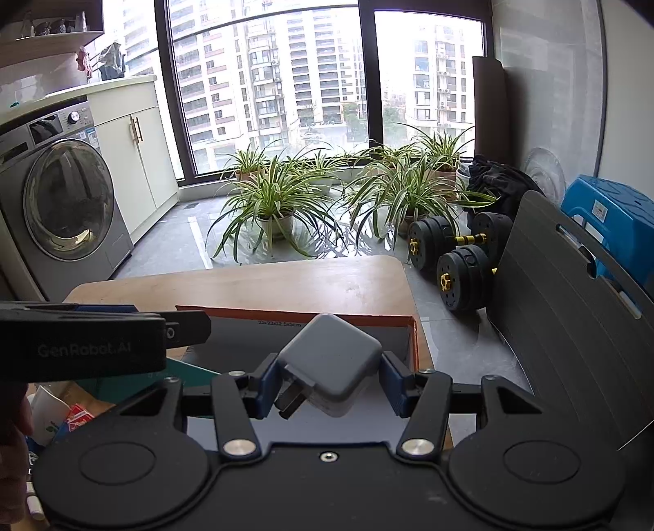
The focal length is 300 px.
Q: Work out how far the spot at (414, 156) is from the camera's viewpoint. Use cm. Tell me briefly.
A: The spot at (414, 156) has a depth from the camera of 131.9 cm.
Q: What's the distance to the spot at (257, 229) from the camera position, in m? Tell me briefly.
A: Looking through the camera, the spot at (257, 229) is about 1.288 m away.
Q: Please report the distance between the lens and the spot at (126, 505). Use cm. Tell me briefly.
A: The spot at (126, 505) sits 3.3 cm from the camera.
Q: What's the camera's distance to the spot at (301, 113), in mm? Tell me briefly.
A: The spot at (301, 113) appears at a camera distance of 1523 mm.
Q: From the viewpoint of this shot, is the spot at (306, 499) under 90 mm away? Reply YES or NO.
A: YES.
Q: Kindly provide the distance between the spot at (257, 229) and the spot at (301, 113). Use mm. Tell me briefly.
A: As the crow flies, the spot at (257, 229) to the spot at (301, 113) is 785 mm.
